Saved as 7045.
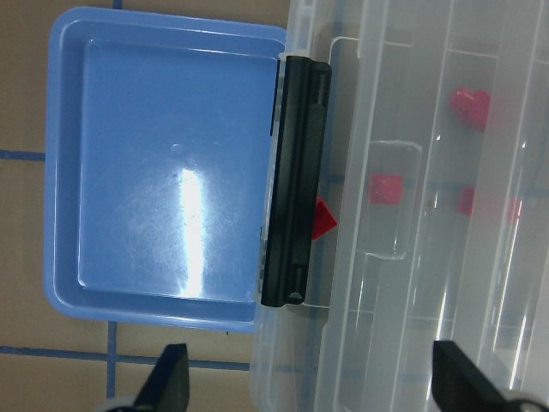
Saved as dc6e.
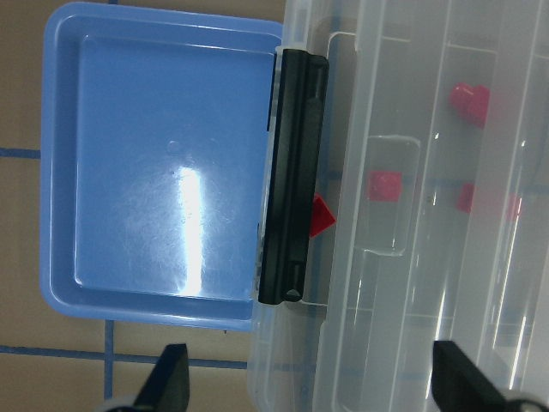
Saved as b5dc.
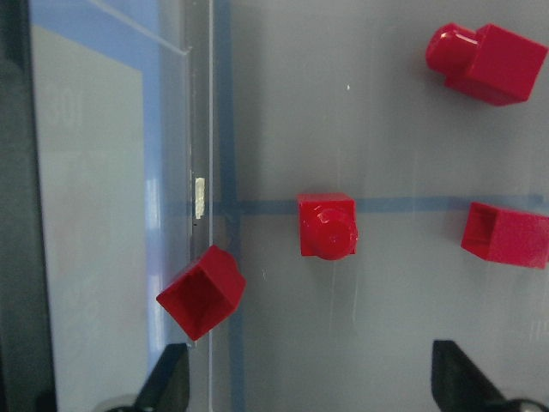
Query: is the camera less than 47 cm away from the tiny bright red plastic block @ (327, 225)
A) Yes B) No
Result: A
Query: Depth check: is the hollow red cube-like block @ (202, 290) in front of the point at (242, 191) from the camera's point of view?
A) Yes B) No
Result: A
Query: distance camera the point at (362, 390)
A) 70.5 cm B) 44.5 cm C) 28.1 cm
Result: C
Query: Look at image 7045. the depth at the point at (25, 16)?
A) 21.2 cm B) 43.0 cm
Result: B
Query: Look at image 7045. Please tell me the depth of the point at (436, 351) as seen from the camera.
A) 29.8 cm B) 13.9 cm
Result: B
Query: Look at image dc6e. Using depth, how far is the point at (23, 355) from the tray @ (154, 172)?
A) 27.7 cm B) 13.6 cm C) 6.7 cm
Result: A
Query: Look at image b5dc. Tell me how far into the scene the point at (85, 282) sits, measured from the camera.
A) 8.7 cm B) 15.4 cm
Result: B
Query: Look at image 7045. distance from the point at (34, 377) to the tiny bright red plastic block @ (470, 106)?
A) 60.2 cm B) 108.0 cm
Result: A
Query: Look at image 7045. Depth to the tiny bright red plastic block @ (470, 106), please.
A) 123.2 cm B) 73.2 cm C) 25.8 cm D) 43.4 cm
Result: D
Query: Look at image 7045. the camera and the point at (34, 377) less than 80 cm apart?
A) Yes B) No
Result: A
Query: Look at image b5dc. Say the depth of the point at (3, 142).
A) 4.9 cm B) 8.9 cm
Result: B
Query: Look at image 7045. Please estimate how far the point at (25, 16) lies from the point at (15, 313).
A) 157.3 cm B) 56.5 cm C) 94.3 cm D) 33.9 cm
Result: D
